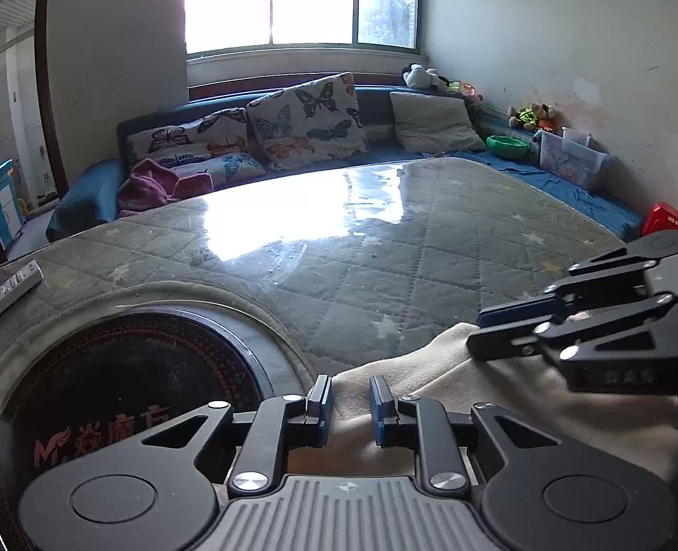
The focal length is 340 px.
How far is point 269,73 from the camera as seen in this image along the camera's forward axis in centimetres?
214.0

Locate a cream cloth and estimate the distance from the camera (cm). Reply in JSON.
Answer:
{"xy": [439, 383], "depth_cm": 16.8}

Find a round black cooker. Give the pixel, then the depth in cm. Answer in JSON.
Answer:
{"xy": [120, 392], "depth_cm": 17.9}

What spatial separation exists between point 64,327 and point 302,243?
241 millimetres

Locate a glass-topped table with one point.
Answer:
[348, 264]

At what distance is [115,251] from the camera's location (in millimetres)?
319

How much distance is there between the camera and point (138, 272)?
0.933 ft

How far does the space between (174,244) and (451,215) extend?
1.015 ft

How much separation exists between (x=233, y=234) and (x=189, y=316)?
123 mm

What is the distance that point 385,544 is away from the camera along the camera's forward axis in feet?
0.140

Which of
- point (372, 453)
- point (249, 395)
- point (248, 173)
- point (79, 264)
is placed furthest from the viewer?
point (248, 173)

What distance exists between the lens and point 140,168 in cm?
120.2

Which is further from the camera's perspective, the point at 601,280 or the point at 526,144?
the point at 526,144

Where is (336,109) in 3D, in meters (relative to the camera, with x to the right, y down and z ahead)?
(-0.017, -0.901, 1.670)

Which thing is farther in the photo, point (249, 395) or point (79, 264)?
point (79, 264)

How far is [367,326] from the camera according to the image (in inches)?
8.95

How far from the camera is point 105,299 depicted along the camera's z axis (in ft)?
0.833

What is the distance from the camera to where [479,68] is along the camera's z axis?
7.003ft

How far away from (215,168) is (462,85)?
6.385 ft

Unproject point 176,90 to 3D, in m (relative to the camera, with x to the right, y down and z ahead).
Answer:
(-0.868, -1.007, 1.456)
